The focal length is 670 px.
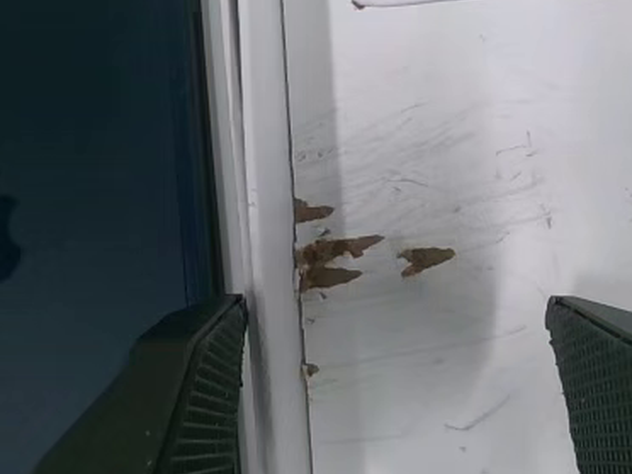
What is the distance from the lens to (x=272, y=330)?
0.10 meters

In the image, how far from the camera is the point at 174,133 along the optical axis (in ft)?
0.41

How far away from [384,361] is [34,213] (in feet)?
0.23

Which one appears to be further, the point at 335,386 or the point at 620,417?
the point at 335,386

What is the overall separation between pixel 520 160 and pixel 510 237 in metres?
0.01

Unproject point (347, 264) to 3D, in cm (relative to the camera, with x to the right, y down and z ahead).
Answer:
(0.6, 0.5, 12.3)

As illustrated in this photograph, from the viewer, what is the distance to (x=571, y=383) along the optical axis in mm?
97

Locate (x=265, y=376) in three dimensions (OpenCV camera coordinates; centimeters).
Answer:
(-0.8, 2.1, 10.2)

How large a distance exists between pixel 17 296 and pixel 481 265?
8.3cm

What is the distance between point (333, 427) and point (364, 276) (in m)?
0.03

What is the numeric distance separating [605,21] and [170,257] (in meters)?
0.09

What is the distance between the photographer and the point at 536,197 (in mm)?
120

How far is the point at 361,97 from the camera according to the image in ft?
0.42

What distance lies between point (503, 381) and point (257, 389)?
0.146 feet

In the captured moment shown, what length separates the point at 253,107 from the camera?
11.1 cm

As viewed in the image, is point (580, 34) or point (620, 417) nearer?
point (620, 417)

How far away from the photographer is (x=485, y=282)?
4.69 inches

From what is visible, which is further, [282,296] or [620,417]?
[282,296]

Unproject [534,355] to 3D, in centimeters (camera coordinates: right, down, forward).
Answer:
(3.8, 2.1, 11.6)

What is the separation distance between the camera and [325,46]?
130mm

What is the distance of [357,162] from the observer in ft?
0.41
